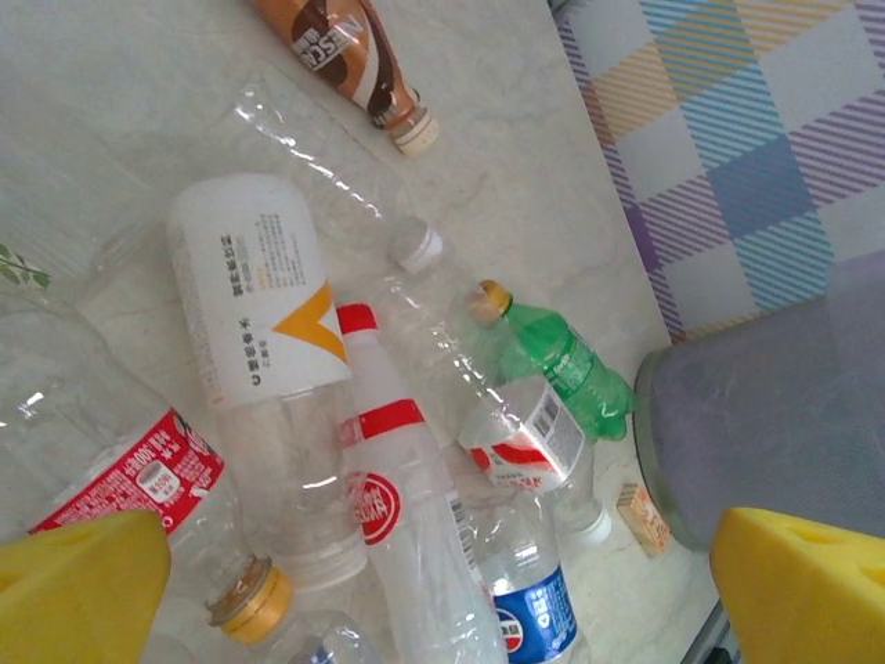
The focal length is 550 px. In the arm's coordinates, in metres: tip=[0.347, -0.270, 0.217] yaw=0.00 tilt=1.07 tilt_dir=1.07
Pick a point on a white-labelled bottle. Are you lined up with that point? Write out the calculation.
White-labelled bottle: at (256, 298)
Where the gripper would land if it went straight down: (130, 562)
Offset right in the picture: about 0.011 m
Offset up in the picture: about 0.101 m
Picture right, in the arm's axes = (cos(yaw), sin(yaw)) = (cos(0.00), sin(0.00)) = (1.000, 0.000)
Picture up, in the arm's axes = (-sin(yaw), cos(yaw)) = (0.000, 1.000)
Move = offset right * picture right + offset up * picture up = 0.011 * (1.000, 0.000) + 0.101 * (0.000, 1.000) = (0.011, 0.101) m
Target = tip + move = (0.347, -0.270) + (0.011, 0.101) = (0.358, -0.169) m
Length of the move = sqrt(0.011^2 + 0.101^2) = 0.102 m
Lined up (within 0.02 m)? 0.102 >= 0.02, so no
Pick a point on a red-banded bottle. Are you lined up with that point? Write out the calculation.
Red-banded bottle: at (387, 484)
Where the gripper would land if it went straight down: (130, 562)
Offset right in the picture: about 0.099 m
Offset up in the picture: about 0.036 m
Picture right, in the arm's axes = (cos(yaw), sin(yaw)) = (cos(0.00), sin(0.00)) = (1.000, 0.000)
Picture up, in the arm's axes = (-sin(yaw), cos(yaw)) = (0.000, 1.000)
Move = offset right * picture right + offset up * picture up = 0.099 * (1.000, 0.000) + 0.036 * (0.000, 1.000) = (0.099, 0.036) m
Target = tip + move = (0.347, -0.270) + (0.099, 0.036) = (0.446, -0.234) m
Length of the move = sqrt(0.099^2 + 0.036^2) = 0.105 m
Lined up (within 0.02 m)? 0.105 >= 0.02, so no
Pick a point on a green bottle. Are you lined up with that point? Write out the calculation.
Green bottle: at (560, 367)
Where the gripper would land if it went straight down: (130, 562)
Offset right in the picture: about 0.231 m
Offset up in the picture: about 0.126 m
Picture right, in the arm's axes = (cos(yaw), sin(yaw)) = (cos(0.00), sin(0.00)) = (1.000, 0.000)
Picture up, in the arm's axes = (-sin(yaw), cos(yaw)) = (0.000, 1.000)
Move = offset right * picture right + offset up * picture up = 0.231 * (1.000, 0.000) + 0.126 * (0.000, 1.000) = (0.231, 0.126) m
Target = tip + move = (0.347, -0.270) + (0.231, 0.126) = (0.578, -0.144) m
Length of the move = sqrt(0.231^2 + 0.126^2) = 0.263 m
Lined up (within 0.02 m)? 0.263 >= 0.02, so no
